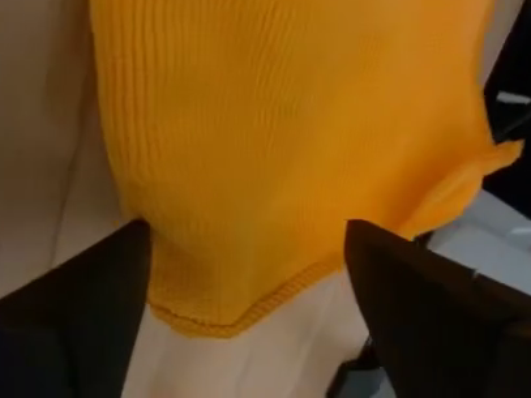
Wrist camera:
What's the left-right separation from the fingertips to the soft yellow microfiber towel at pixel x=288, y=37?
Answer: right by 0.7 centimeters
The soft yellow microfiber towel relative to the end effector axis, up/down, as seen from the wrist camera?
a) up by 5.0 centimeters
b) down by 5.0 centimeters
Answer: a) up by 5.0 centimeters
How far does the TCP still need to travel forward to reach the level of the soft yellow microfiber towel?
Answer: 0.8 centimeters
